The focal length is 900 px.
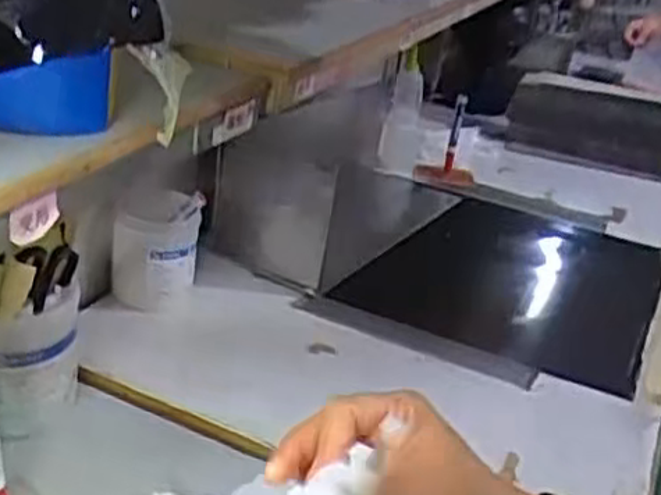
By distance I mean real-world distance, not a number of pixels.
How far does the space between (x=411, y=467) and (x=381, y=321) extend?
69.8 cm

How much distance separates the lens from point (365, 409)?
1.441 ft

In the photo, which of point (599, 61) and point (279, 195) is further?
point (599, 61)

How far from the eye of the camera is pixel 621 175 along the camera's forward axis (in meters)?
1.676

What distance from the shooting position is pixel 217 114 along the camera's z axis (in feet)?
2.165

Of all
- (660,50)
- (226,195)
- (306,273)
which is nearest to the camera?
(226,195)

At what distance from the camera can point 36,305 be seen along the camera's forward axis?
779 millimetres

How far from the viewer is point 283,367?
41.22 inches

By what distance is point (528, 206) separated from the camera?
5.181ft

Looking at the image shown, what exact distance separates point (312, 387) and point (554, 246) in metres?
0.585

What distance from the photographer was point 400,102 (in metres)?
1.637

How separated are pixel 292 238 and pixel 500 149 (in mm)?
683

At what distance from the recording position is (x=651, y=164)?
1.689 m

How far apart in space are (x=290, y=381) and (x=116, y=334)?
0.208 meters

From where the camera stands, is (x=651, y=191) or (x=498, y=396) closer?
(x=498, y=396)

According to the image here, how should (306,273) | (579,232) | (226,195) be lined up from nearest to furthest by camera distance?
(226,195) → (306,273) → (579,232)

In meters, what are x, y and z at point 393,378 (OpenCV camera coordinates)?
(0.073, 0.153, 1.057)

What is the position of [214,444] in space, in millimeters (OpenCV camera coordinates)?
(-113, 192, 876)

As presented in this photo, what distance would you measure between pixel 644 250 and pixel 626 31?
0.985m

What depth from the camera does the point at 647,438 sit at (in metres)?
0.968

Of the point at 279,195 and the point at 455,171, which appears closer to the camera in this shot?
the point at 279,195

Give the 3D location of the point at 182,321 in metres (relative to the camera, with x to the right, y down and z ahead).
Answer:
(-0.177, 0.089, 1.076)

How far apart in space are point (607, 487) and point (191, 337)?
479 millimetres
